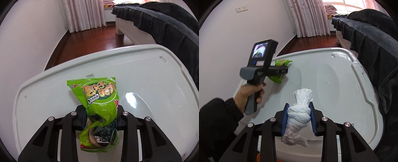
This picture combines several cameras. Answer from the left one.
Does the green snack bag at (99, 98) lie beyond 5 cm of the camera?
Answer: yes
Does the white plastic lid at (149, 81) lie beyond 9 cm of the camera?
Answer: yes
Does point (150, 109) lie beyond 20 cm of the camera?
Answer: no
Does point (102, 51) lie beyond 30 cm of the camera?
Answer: no
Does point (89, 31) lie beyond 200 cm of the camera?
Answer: no
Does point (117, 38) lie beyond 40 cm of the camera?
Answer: yes
